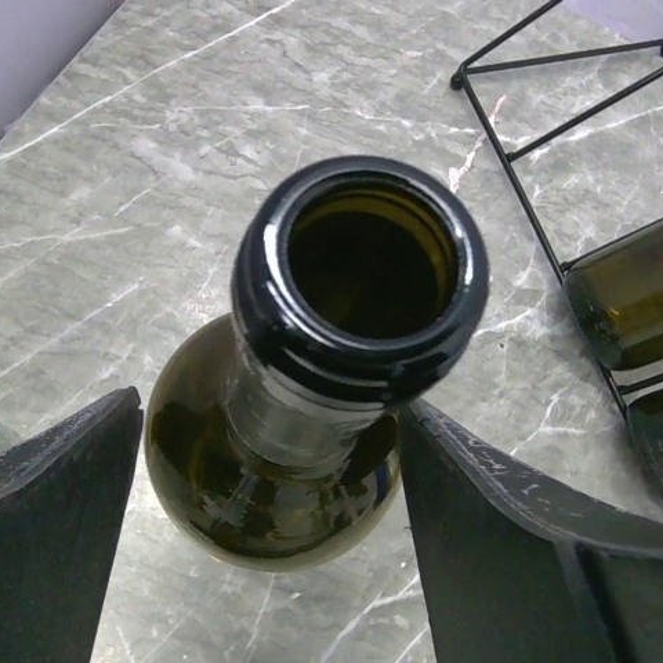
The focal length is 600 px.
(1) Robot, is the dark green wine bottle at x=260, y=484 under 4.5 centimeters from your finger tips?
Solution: Yes.
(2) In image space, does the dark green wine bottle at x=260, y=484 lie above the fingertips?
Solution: No.
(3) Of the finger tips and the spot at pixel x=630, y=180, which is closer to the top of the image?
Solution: The spot at pixel x=630, y=180.
